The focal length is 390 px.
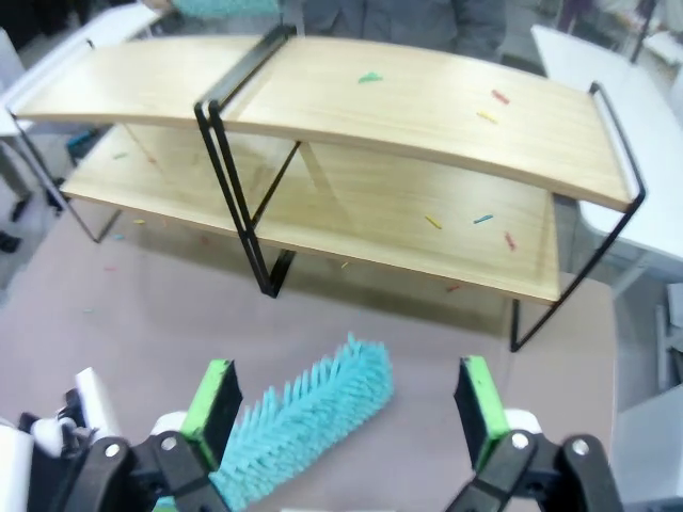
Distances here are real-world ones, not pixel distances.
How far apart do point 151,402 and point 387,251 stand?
0.423 meters

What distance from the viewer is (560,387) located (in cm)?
51.6

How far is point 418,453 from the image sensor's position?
1.574ft

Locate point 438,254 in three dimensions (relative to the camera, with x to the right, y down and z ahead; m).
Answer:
(0.117, -0.012, 0.461)

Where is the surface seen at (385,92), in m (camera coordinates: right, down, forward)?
(0.043, -0.168, 0.351)

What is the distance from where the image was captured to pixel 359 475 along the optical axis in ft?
1.534

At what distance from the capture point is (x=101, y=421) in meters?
0.210

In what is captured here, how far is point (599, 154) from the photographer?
0.309 meters

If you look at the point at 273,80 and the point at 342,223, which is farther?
the point at 342,223

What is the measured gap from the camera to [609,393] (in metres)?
0.501

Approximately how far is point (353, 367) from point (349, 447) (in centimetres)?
13.9

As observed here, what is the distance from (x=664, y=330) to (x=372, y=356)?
1.507 meters

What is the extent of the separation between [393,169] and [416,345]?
0.264 meters

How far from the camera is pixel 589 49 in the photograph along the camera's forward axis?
4.003 ft

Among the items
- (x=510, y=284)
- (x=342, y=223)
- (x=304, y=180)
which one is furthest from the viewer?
(x=304, y=180)

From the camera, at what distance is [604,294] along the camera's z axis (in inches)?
23.54

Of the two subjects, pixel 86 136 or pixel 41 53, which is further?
pixel 41 53

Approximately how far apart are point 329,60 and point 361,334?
38.7cm

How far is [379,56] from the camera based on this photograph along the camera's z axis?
0.393 metres

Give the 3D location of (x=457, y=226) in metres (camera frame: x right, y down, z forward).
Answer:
(0.150, -0.048, 0.484)

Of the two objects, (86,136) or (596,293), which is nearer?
(596,293)

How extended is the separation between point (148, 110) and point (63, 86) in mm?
254

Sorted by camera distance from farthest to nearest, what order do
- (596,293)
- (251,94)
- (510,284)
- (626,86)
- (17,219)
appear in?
(17,219)
(626,86)
(596,293)
(510,284)
(251,94)
